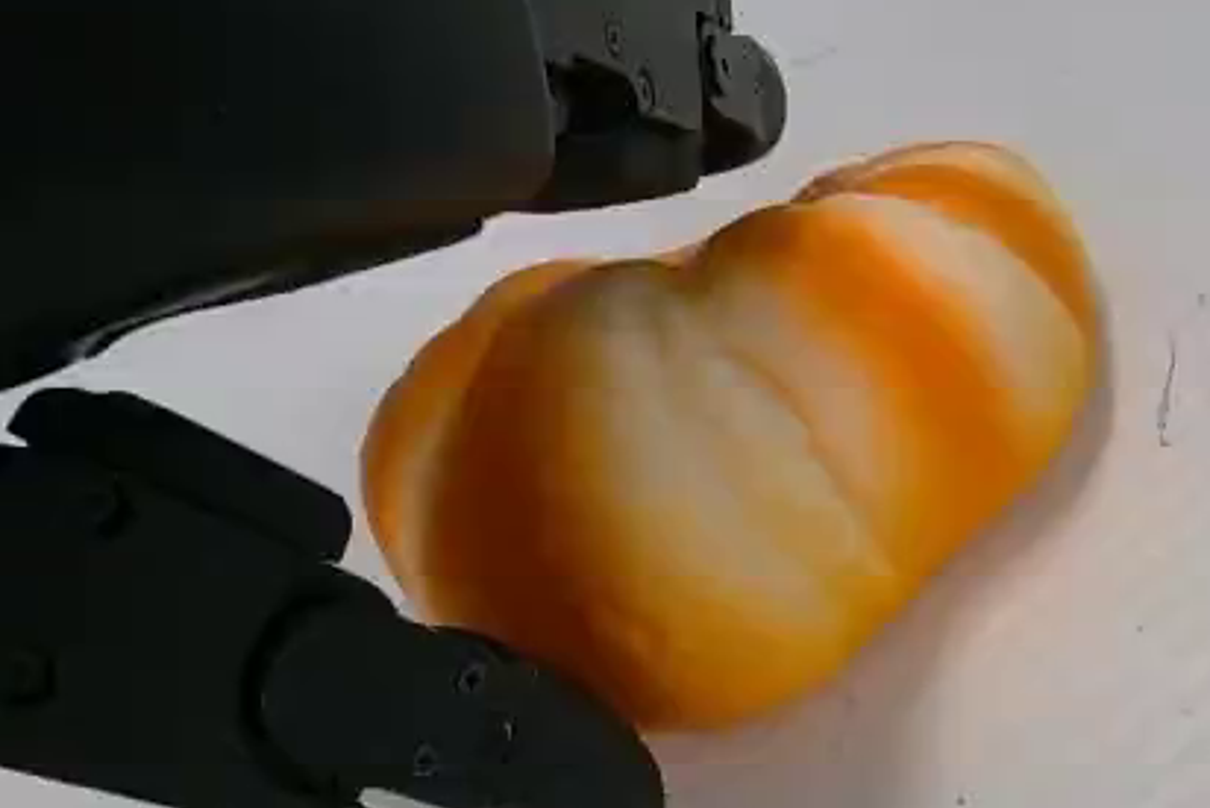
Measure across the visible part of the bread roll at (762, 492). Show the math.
Real size: about 5.8 cm
Edge pixels: (684, 248), (824, 682)
Size in the image = sqrt((824 - 684)^2 + (682 - 248)^2) = 456 px
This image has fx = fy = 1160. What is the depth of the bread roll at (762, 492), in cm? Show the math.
Depth = focal length * real size / size in the image = 1160 * 5.8 / 456 = 14.8 cm
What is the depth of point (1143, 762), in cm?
12.9
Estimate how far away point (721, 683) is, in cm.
13.8
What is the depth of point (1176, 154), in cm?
19.4
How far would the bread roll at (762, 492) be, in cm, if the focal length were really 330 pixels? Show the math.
Depth = focal length * real size / size in the image = 330 * 5.8 / 456 = 4.2 cm
